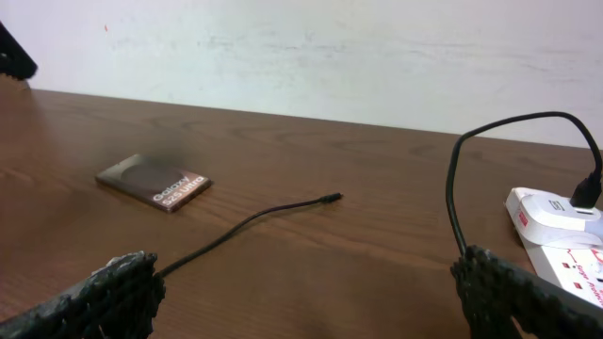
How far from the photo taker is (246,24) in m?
0.573

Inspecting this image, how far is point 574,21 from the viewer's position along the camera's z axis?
426 mm

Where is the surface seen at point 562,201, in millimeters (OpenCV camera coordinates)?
(266, 33, 305)

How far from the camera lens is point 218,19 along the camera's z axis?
58.6 cm

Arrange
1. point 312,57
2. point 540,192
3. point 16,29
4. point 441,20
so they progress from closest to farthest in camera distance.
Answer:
point 540,192 → point 441,20 → point 312,57 → point 16,29

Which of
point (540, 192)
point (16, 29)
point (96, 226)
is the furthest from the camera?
point (16, 29)

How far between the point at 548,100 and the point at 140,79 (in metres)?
0.811

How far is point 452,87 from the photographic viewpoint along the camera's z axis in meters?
0.515

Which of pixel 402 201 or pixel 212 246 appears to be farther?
pixel 402 201

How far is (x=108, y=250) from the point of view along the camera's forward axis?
336mm

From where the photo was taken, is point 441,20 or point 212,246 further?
point 441,20

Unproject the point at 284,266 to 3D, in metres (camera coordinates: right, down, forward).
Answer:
(-0.015, 0.099, 0.308)

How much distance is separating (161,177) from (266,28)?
33.1cm

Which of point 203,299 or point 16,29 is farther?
point 16,29

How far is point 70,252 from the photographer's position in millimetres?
334

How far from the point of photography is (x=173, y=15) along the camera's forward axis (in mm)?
611

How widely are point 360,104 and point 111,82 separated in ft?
2.006

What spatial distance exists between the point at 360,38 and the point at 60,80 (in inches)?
31.78

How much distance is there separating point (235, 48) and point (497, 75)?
1.542 feet

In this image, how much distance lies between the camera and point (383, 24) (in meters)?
0.503

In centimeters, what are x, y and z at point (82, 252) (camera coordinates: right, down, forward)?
(-23.8, 9.4, 33.3)

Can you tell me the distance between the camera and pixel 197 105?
0.715 m

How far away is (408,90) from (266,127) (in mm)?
272
